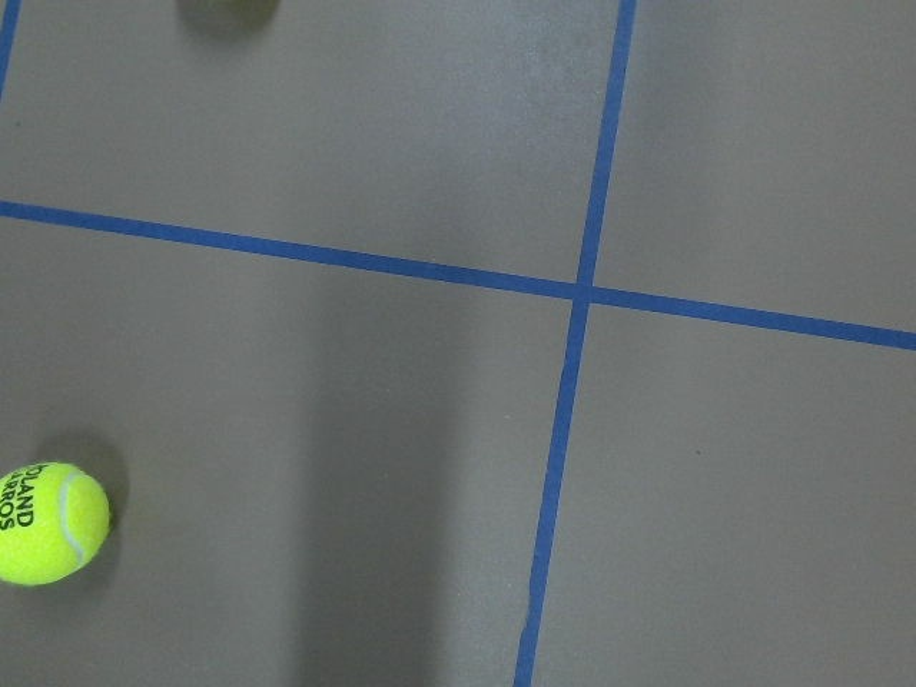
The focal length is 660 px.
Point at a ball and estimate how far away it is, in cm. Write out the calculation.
Location: (55, 515)
Endpoints: (55, 463), (55, 580)
Span in the image = 580 - 463 = 117 px
Actual span ≈ 6.5 cm
Distance from the camera = focal length · actual span / span in the image = 660 · 6.5 / 117 = 36.7 cm
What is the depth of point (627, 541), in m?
0.397
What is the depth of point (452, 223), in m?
0.413
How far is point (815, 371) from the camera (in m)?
0.394
